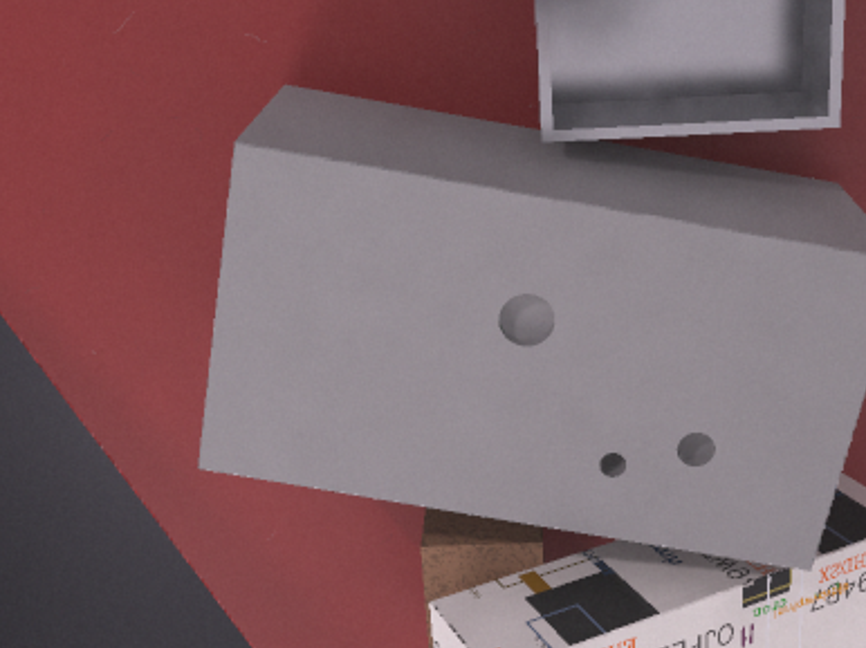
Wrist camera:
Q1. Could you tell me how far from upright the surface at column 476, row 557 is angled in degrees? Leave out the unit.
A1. 88

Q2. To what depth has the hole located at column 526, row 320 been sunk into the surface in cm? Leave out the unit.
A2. 0.4

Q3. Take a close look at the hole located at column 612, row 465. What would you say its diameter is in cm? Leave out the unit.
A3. 0.8

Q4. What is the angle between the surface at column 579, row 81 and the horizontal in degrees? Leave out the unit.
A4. 0

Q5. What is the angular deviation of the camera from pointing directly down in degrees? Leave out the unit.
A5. 22

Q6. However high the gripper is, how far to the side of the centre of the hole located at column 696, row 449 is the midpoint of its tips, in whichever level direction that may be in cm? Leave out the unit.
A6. 9.5

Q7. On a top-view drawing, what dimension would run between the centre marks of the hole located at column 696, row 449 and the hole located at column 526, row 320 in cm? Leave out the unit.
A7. 6.0

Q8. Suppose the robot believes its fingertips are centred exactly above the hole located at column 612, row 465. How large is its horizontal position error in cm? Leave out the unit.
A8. 8.5

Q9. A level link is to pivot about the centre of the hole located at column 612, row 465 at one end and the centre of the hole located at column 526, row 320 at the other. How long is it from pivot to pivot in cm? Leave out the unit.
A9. 4.9

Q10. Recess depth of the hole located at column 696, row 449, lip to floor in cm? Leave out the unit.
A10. 0.5

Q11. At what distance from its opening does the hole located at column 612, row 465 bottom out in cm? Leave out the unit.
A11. 0.8

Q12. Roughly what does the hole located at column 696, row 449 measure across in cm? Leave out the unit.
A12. 1.1

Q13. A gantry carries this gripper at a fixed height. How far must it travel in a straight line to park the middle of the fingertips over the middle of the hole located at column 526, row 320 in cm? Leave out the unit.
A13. 3.6

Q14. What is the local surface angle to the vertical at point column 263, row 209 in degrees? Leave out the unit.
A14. 90

